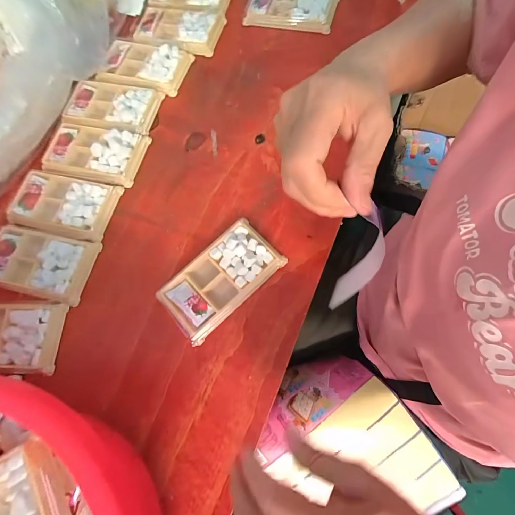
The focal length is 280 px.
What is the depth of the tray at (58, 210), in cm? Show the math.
Edge pixels: (15, 196), (112, 216)
Actual size: about 12.8 cm
Apparent size = sqrt((112 - 15)^2 + (216 - 196)^2) = 99 px
Depth = focal length * actual size / apparent size = 280 * 12.8 / 99 = 36.2 cm
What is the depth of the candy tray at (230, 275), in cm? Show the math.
Edge pixels: (175, 320), (263, 237)
Actual size: about 13.9 cm
Apparent size = sqrt((263 - 175)^2 + (320 - 237)^2) = 121 px
Depth = focal length * actual size / apparent size = 280 * 13.9 / 121 = 32.2 cm
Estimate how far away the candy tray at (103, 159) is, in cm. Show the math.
Edge pixels: (49, 142), (142, 161)
Actual size: about 12.8 cm
Apparent size = sqrt((142 - 49)^2 + (161 - 142)^2) = 95 px
Depth = focal length * actual size / apparent size = 280 * 12.8 / 95 = 37.7 cm
